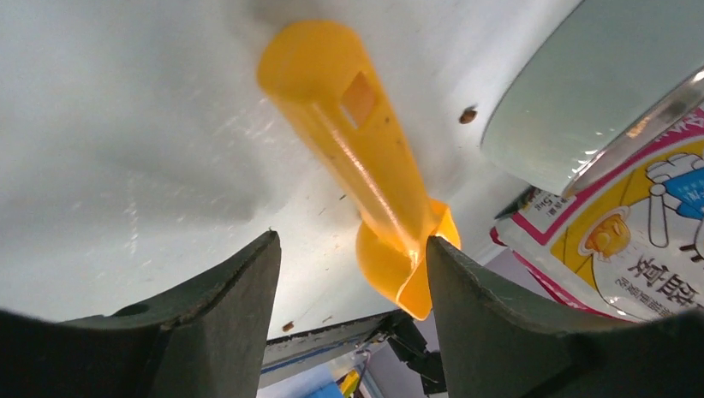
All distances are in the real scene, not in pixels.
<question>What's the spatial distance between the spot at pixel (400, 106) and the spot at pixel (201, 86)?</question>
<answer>About 79 millimetres</answer>
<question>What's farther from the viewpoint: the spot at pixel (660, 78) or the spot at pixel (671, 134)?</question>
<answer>The spot at pixel (671, 134)</answer>
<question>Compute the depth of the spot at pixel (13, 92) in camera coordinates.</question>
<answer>About 69 millimetres</answer>
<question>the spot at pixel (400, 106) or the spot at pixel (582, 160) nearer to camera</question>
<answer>The spot at pixel (400, 106)</answer>
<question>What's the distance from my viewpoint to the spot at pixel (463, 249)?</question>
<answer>About 512 millimetres</answer>
